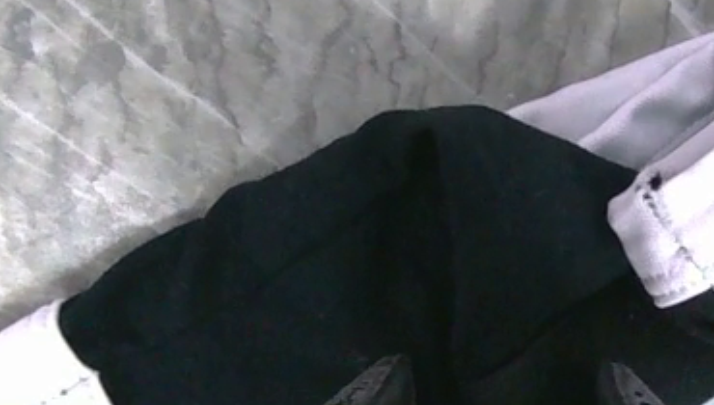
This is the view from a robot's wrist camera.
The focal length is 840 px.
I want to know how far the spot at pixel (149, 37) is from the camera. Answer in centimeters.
Maybe 15.2cm.

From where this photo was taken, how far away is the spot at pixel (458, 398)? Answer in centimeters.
14.0cm or so.

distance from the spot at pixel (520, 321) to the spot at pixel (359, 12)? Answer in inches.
I get 2.4in.

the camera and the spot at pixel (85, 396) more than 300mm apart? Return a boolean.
False

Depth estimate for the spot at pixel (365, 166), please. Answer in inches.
5.5in.

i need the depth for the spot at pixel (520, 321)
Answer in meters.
Somewhere near 0.136m.

